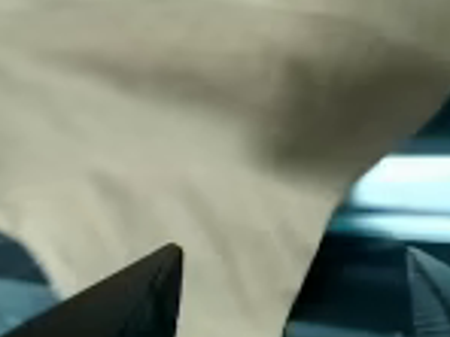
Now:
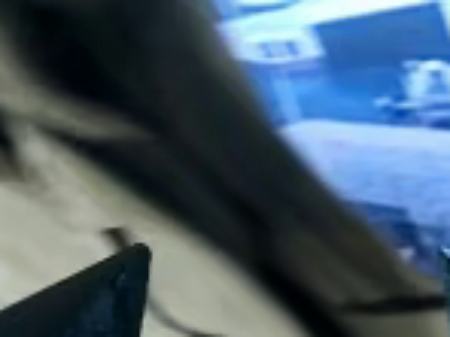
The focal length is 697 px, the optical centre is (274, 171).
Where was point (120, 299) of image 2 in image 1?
on the gripper
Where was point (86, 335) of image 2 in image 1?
on the gripper
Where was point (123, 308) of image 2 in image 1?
on the gripper
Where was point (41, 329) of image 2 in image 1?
on the gripper
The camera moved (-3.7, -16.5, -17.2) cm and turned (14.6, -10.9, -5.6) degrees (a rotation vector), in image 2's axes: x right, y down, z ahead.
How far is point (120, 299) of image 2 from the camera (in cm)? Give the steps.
In image 1: it moves with the camera, so can't triangulate
Estimated depth ~ 14.5 cm
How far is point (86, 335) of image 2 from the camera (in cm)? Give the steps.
In image 1: it moves with the camera, so can't triangulate
Estimated depth ~ 13.0 cm
